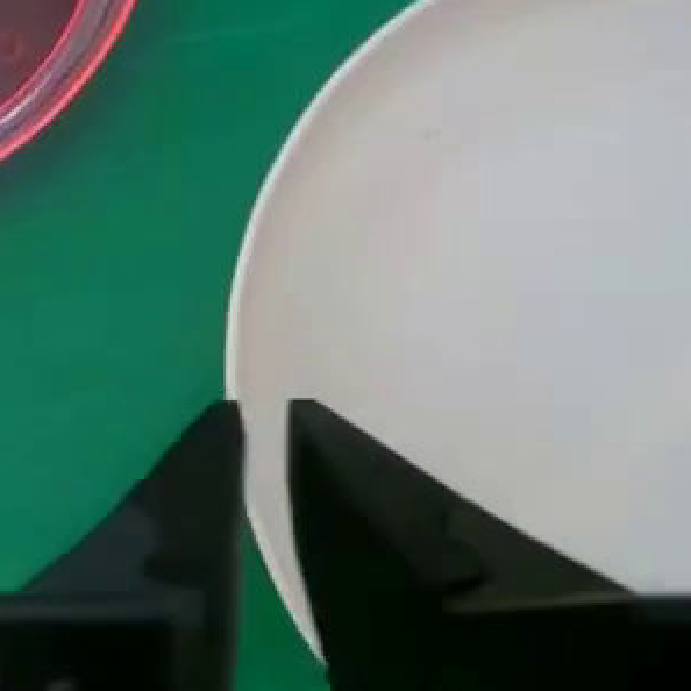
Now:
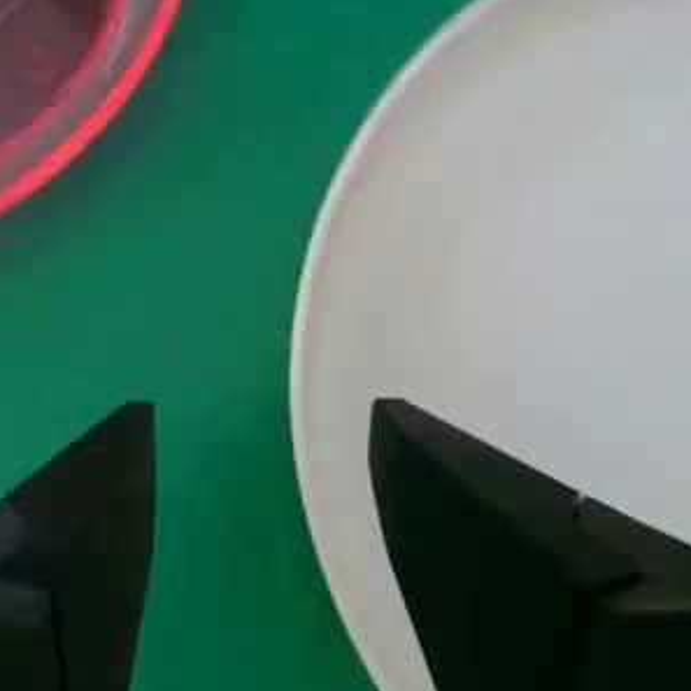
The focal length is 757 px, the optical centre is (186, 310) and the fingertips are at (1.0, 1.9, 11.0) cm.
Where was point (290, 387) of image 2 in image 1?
[226, 370]
